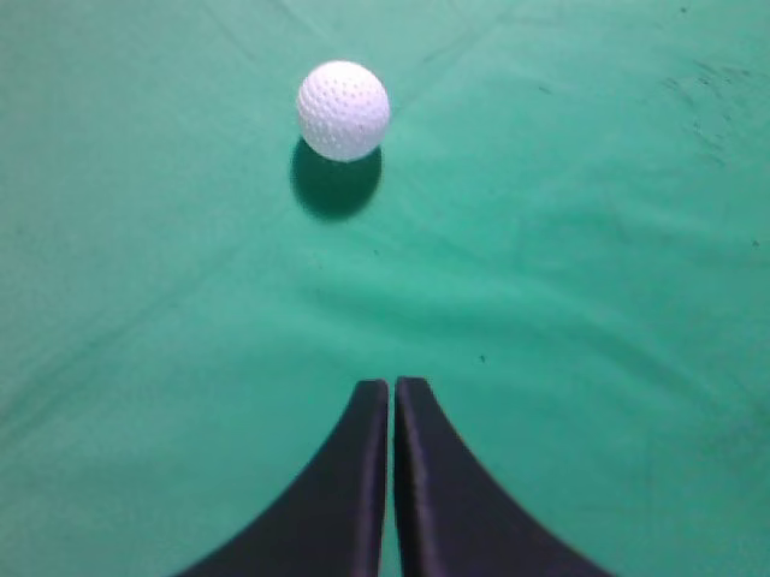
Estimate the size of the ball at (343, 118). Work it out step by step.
Real span: about 3.9 cm
Endpoints: (343, 61), (343, 161)
Span in the image = 161 - 61 = 100 px
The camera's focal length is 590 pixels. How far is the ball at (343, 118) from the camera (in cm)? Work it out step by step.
Depth = focal length * real span / span in the image = 590 * 3.9 / 100 = 23.0 cm
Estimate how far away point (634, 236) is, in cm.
26.9
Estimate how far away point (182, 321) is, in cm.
24.5
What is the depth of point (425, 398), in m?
0.106
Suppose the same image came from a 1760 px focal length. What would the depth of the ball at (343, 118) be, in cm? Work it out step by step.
Depth = focal length * real span / span in the image = 1760 * 3.9 / 100 = 68.6 cm
